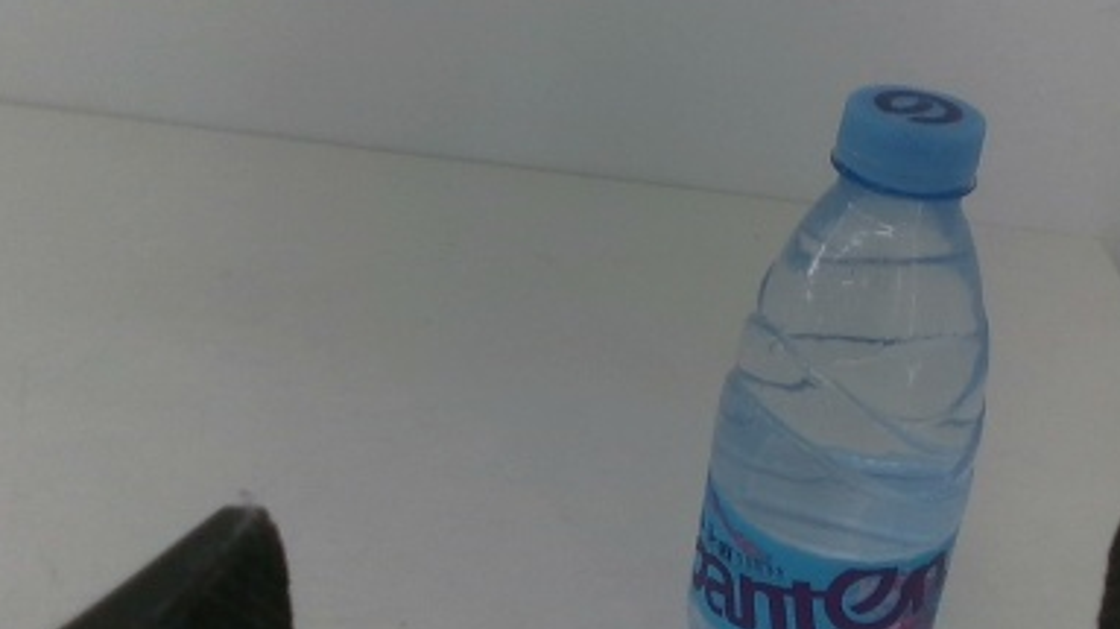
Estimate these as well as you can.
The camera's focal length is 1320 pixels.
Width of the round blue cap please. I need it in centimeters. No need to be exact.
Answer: Roughly 3 cm.
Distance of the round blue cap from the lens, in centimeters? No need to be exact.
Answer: Roughly 28 cm.
